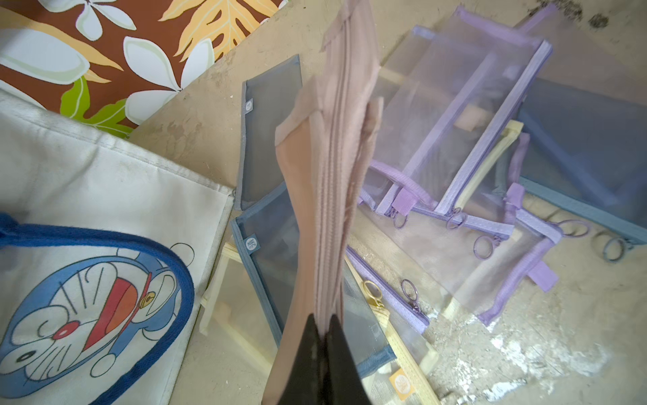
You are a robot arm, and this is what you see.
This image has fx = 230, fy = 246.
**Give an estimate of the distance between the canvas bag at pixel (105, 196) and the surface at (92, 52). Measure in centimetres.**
Somewhere around 32 cm.

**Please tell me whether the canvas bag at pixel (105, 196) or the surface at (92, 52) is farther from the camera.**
That would be the surface at (92, 52).

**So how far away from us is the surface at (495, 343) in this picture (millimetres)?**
Depth: 229 mm.

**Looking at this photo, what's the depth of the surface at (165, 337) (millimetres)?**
247 mm from the camera.

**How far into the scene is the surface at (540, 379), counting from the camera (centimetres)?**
Depth: 21 cm.

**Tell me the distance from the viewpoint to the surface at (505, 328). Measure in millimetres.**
230 mm, roughly.

